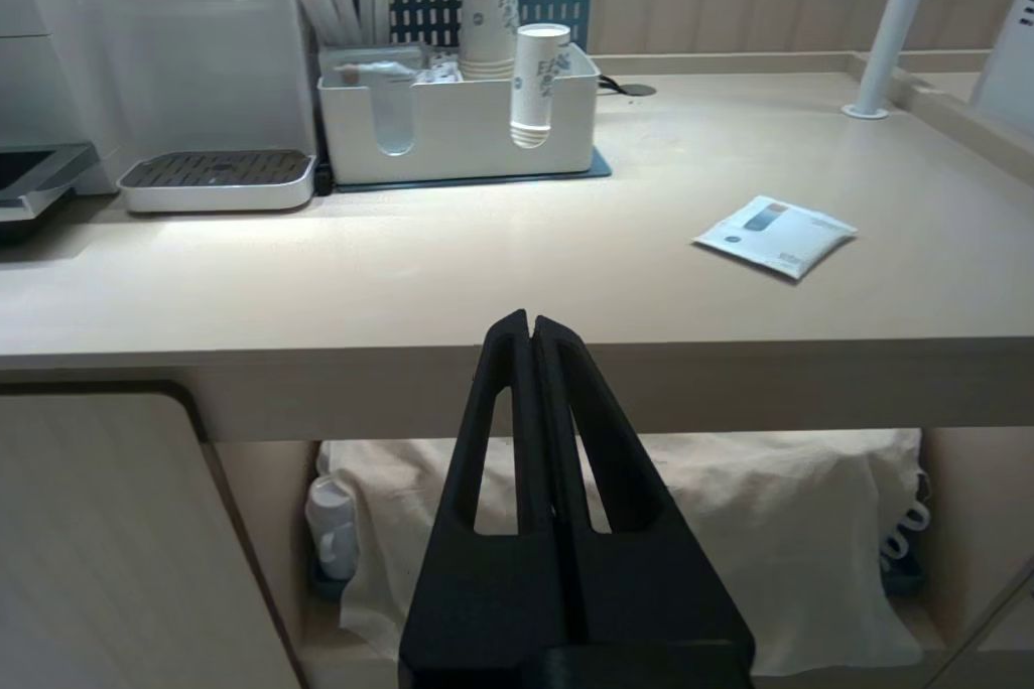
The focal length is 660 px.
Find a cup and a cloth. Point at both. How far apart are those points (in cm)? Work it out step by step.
Cup: pixel (494, 30), depth ≈ 67.0 cm
Cloth: pixel (793, 499), depth ≈ 77.1 cm
Offset in the image plane ≈ 61.7 cm
Depth offset = 77.1 − 67.0 = 10.1 cm
Distance = √(offset in the image plane² + depth offset²) = √(61.7² + 10.1²) = 62.5 cm
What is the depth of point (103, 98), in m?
0.655
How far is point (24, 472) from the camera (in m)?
0.561
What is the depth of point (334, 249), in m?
0.596
